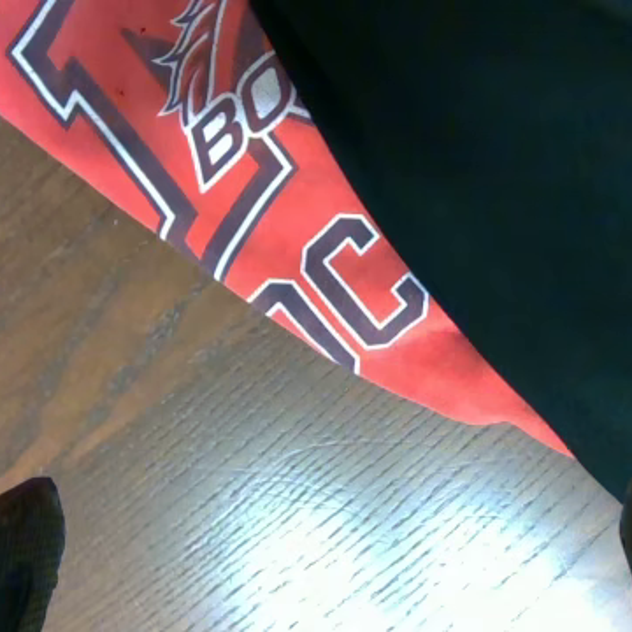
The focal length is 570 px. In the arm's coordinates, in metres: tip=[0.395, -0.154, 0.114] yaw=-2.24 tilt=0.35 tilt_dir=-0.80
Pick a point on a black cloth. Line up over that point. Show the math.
Black cloth: at (620, 158)
Spot straight below the gripper: (324, 378)
Gap right in the image ~ 0.103 m
Gap up in the image ~ 0.080 m
Image right, in the arm's axes = (cos(yaw), sin(yaw)) = (cos(-2.24), sin(-2.24)) = (-0.620, -0.784)
Image up, in the arm's axes = (-sin(yaw), cos(yaw)) = (0.784, -0.620)
Move = gap right * image right + gap up * image up = 0.103 * (-0.620, -0.784) + 0.080 * (0.784, -0.620) = (-0.001, -0.130) m
Target = tip + move = (0.395, -0.154) + (-0.001, -0.130) = (0.394, -0.284) m
Distance to move = sqrt((-0.001)**2 + (-0.130)**2) = 0.130 m
Already lined up (within 0.02 m)? 0.130 >= 0.02, so no
